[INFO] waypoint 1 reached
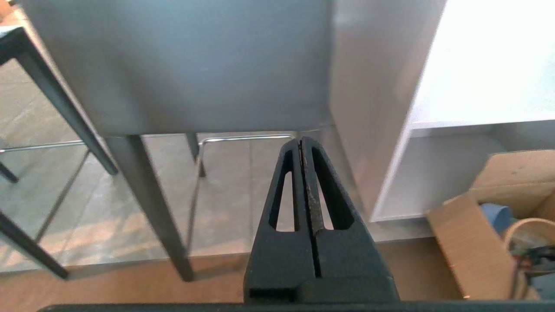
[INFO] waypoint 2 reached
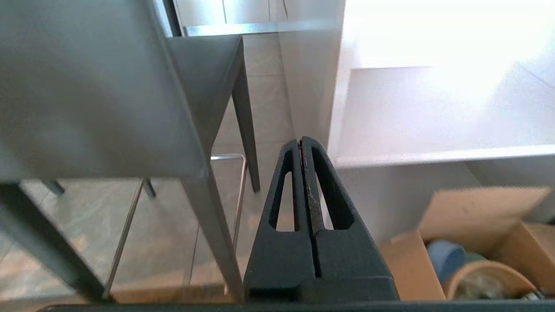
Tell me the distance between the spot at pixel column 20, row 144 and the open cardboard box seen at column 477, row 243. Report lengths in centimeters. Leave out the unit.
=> 94.9
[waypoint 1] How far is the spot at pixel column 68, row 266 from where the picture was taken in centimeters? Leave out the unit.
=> 83.8
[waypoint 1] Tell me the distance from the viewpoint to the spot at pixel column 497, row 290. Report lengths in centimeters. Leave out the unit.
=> 57.4
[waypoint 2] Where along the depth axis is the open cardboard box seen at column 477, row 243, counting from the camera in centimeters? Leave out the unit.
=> 72.1
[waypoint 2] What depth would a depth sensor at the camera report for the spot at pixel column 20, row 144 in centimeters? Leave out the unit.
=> 32.8
